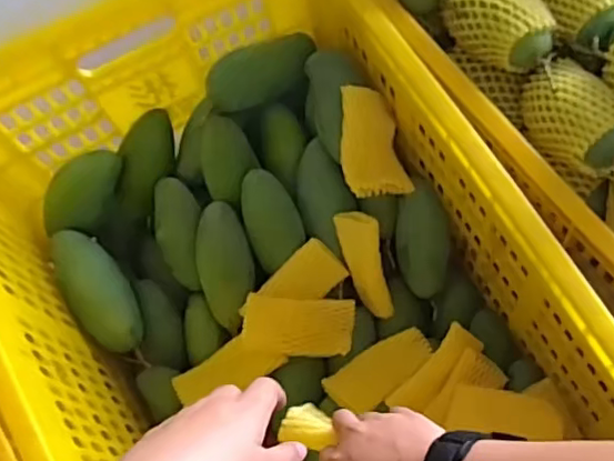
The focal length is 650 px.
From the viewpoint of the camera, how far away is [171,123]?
0.76 metres

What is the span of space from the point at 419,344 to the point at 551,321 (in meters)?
0.15

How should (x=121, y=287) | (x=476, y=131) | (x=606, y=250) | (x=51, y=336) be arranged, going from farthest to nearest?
1. (x=121, y=287)
2. (x=51, y=336)
3. (x=476, y=131)
4. (x=606, y=250)

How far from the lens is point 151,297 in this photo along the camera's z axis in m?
0.74

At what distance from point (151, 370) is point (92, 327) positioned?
7.5 centimetres

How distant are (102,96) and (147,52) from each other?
0.222 ft

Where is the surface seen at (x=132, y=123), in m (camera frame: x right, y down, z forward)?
(-0.175, -0.106, 0.752)

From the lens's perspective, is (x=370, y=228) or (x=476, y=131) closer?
(x=476, y=131)

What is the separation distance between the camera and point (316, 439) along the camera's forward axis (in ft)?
1.63

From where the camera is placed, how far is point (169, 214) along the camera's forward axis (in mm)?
715

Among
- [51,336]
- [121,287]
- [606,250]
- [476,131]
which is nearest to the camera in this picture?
[606,250]

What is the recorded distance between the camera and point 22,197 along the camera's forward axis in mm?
737

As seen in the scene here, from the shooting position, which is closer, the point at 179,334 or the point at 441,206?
the point at 441,206

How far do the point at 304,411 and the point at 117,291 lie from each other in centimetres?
26.9

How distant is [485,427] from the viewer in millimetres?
568

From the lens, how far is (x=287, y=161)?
0.73m

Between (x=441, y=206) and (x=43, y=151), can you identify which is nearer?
(x=441, y=206)

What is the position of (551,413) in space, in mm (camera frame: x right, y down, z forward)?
(224, 168, 553)

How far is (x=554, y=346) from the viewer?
55.1 cm

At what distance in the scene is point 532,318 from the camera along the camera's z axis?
57.6 cm

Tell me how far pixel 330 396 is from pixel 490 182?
0.901 feet

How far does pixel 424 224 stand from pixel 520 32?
0.20m

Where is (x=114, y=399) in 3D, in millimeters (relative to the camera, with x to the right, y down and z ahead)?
(-186, 172, 680)
